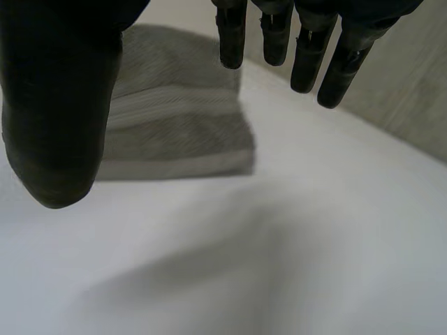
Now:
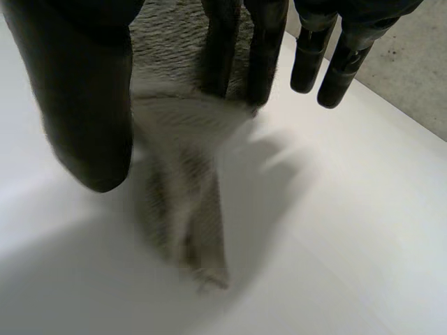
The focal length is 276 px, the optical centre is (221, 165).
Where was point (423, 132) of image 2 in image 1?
out of view
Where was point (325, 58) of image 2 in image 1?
[429, 156]
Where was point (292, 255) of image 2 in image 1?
out of view
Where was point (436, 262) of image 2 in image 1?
out of view
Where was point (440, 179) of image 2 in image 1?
out of view
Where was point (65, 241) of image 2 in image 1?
out of view
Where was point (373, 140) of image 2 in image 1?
out of view
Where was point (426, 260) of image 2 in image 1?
out of view
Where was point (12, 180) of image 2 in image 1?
out of view
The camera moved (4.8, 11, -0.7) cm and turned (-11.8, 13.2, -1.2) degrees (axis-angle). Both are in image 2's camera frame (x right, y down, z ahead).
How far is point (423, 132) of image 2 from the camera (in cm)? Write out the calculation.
In image 1: out of view, so can't triangulate
Depth ≈ 51.4 cm
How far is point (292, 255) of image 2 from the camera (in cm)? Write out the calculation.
In image 1: out of view, so can't triangulate
Depth ≈ 25.2 cm
